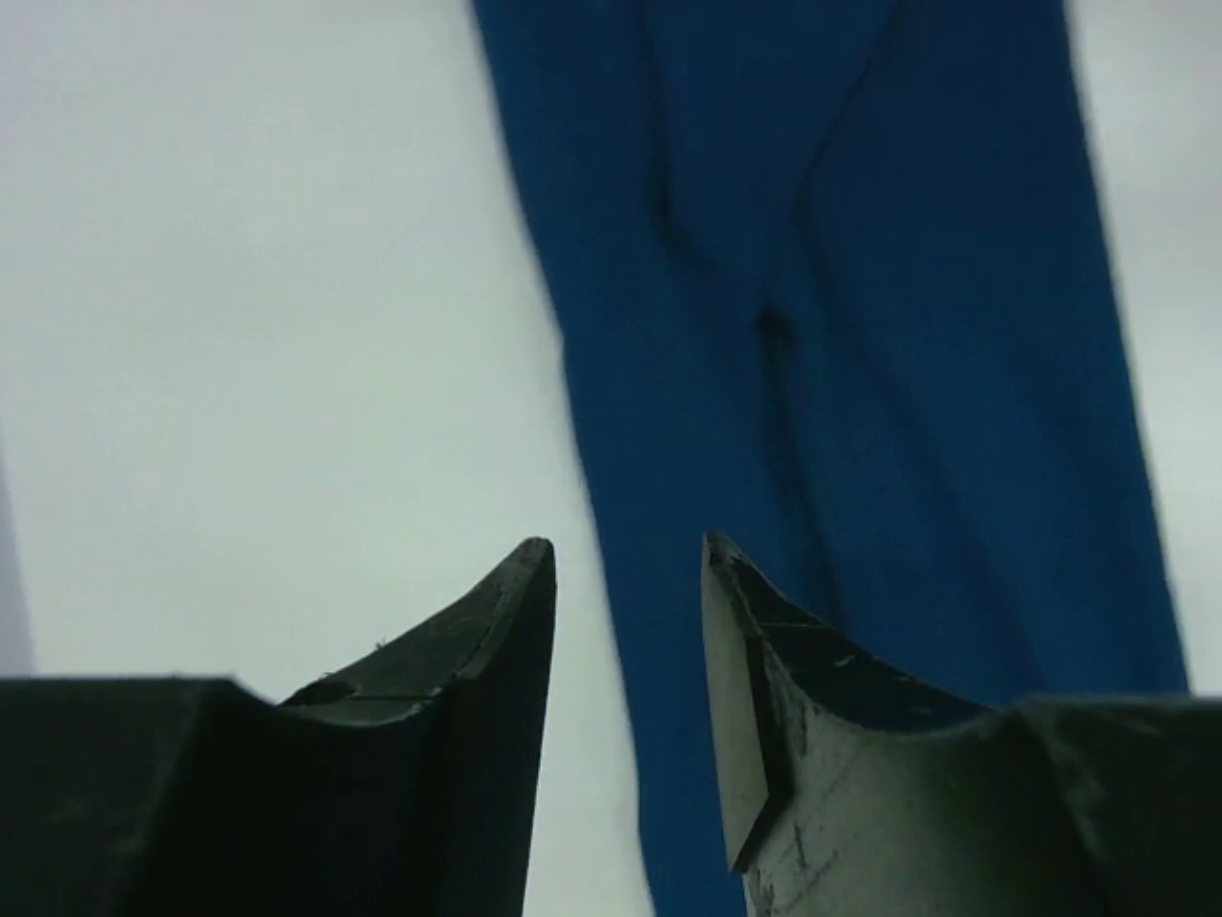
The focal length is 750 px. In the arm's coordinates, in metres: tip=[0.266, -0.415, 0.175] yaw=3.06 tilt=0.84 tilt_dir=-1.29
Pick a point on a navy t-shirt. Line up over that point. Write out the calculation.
Navy t-shirt: at (860, 327)
Where the gripper would land: (774, 471)
Gap right in the image ≈ 0.031 m
Gap up in the image ≈ 0.055 m
Image right, in the arm's axes = (cos(yaw), sin(yaw)) = (cos(3.06), sin(3.06)) = (-0.997, 0.082)
Image up, in the arm's axes = (-sin(yaw), cos(yaw)) = (-0.082, -0.997)
Move = gap right × image right + gap up × image up = 0.031 × (-0.997, 0.082) + 0.055 × (-0.082, -0.997) = (-0.035, -0.052) m
Goal = tip + move = (0.266, -0.415) + (-0.035, -0.052) = (0.231, -0.467) m
Length of the move = √((-0.035)² + (-0.052)²) = 0.063 m
Lined up before the move (within 0.02 m)? 0.063 ≥ 0.02, so no
